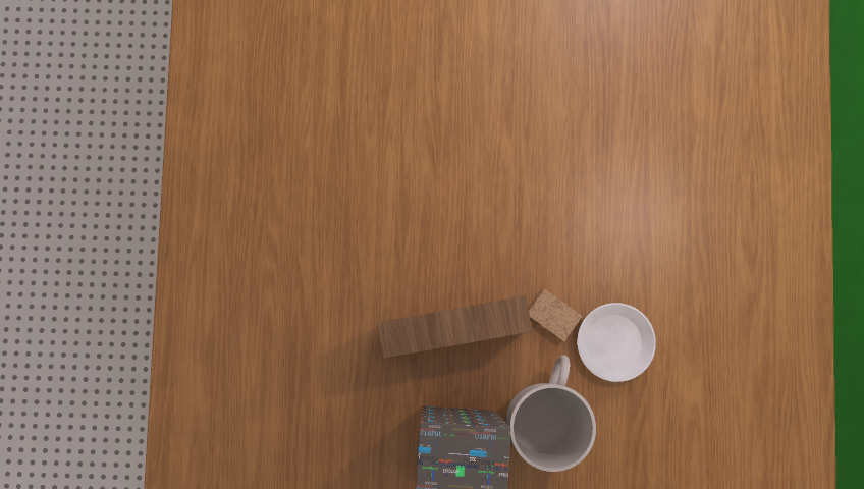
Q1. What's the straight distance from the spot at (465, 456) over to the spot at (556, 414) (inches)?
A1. 11.1

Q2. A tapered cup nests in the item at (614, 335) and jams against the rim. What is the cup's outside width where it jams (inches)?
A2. 3.6

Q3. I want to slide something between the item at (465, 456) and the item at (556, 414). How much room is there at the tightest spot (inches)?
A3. 0.4

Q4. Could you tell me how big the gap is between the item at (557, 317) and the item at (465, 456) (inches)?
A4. 4.7

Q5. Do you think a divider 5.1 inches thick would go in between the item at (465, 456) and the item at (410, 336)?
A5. No

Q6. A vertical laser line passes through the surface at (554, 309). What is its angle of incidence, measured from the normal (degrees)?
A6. 0

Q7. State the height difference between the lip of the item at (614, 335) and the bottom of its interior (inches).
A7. 0.7

